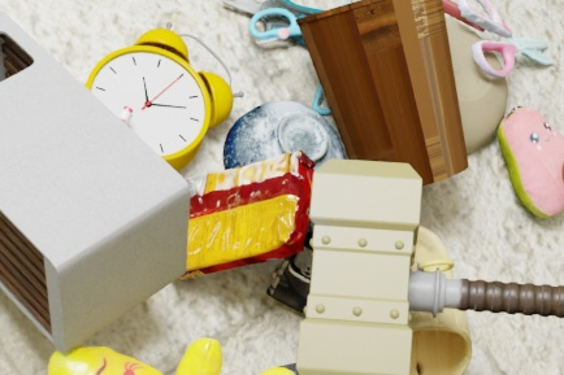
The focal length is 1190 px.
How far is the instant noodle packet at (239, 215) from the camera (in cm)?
98.9
